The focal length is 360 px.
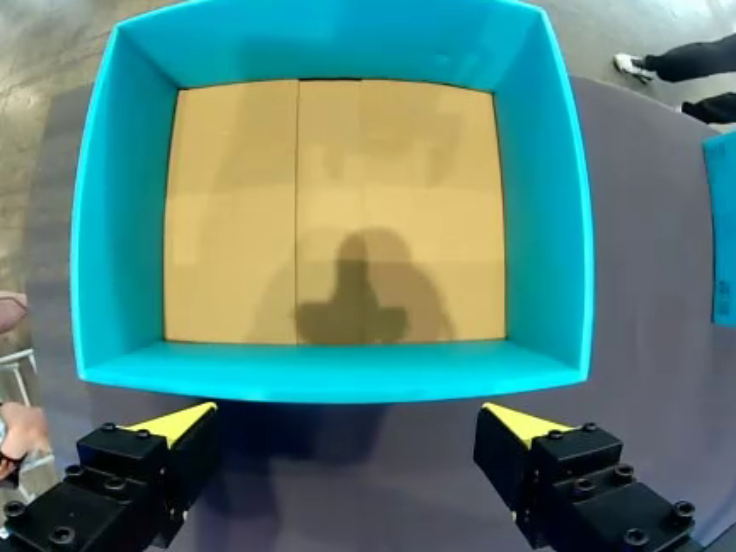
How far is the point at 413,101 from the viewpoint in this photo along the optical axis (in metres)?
0.344

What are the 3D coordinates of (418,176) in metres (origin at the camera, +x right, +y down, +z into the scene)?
(0.050, -0.098, 0.346)

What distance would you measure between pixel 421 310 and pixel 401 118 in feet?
0.642

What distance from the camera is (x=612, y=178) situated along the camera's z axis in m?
0.363

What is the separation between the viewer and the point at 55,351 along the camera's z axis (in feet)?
1.083

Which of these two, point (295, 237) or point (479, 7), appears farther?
point (295, 237)

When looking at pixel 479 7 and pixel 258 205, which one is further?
pixel 258 205

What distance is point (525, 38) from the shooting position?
248 millimetres

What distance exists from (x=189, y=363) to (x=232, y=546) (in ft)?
0.954

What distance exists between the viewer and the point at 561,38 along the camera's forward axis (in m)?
1.134

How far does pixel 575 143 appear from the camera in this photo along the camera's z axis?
215 mm

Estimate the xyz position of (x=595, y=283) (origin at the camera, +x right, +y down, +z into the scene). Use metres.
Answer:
(0.266, 0.009, 0.361)

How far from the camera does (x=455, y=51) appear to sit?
28.7 centimetres

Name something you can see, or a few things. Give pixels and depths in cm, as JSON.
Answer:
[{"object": "empty shoebox", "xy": [120, 198], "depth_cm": 25.0}]

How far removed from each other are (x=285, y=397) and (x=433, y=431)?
0.207m

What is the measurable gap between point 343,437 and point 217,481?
0.531ft

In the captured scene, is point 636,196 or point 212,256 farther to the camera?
point 636,196

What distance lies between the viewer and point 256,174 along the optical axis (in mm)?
337
